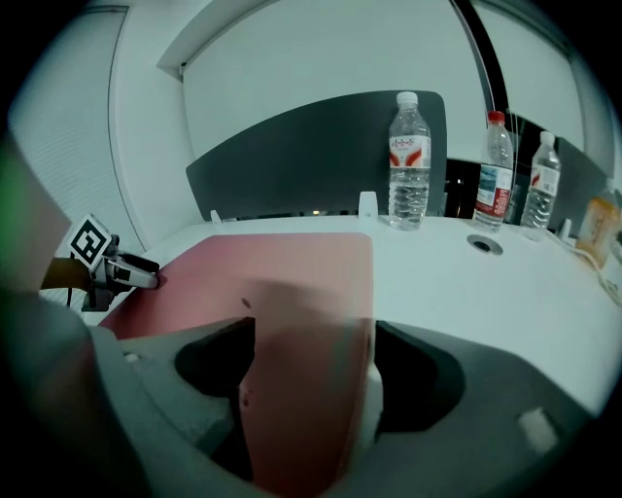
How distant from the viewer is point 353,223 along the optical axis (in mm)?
305

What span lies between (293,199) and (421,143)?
29.0cm

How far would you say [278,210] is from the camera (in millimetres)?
397

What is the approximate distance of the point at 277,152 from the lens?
304 millimetres

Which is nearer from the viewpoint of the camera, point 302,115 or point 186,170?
point 302,115

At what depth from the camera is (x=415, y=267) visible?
0.16 meters

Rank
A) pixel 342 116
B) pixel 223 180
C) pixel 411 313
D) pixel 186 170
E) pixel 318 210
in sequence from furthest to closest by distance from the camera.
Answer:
pixel 186 170
pixel 223 180
pixel 318 210
pixel 342 116
pixel 411 313

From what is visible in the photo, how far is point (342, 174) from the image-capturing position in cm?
28.6

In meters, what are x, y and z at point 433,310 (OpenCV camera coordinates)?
(0.116, 0.061, 0.109)

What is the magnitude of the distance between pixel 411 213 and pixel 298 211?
0.26 m

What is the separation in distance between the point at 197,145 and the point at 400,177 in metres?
0.95

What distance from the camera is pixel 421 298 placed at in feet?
0.41

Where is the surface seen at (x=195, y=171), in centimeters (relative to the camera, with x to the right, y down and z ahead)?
(-42.6, -27.5, 42.4)

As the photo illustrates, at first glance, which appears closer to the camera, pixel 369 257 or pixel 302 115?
pixel 369 257

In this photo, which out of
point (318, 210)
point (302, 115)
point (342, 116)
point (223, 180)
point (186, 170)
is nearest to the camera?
point (342, 116)

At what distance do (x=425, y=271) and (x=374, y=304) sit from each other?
0.281 feet

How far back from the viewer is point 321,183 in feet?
1.03

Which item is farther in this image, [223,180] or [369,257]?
[223,180]

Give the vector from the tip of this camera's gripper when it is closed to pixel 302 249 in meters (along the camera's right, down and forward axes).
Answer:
(-0.007, -0.048, 0.133)

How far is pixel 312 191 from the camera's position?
13.05 inches

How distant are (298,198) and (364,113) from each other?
0.23m

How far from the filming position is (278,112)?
1.337 ft

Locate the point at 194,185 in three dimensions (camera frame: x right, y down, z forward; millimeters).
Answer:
(-457, -240, 463)

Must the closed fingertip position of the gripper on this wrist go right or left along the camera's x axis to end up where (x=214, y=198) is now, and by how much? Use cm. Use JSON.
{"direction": "left", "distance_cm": 34.5}

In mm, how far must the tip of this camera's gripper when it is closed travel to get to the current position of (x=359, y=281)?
80

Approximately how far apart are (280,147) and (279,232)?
198mm
